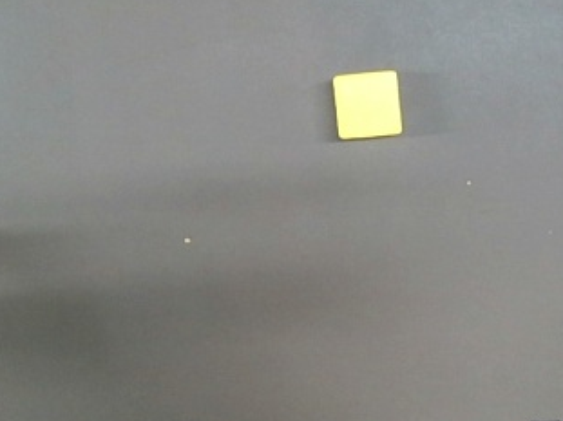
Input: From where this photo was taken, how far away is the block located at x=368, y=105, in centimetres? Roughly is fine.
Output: 54
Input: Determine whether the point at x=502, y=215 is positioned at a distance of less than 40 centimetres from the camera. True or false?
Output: False.
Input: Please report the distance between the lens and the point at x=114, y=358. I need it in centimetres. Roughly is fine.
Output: 65
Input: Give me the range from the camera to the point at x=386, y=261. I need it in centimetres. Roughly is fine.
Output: 60
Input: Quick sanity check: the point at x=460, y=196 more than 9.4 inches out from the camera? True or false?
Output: True.
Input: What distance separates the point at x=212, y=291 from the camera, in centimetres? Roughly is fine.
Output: 62
